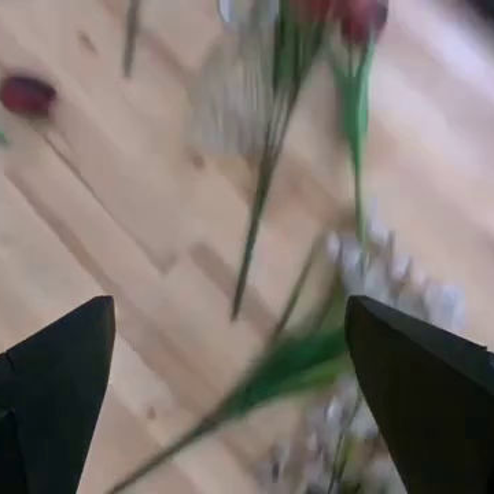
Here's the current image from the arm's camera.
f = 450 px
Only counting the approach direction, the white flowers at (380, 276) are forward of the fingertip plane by 0.229 meters.
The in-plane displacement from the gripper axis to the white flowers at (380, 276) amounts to 0.134 meters to the right and 0.095 meters down.
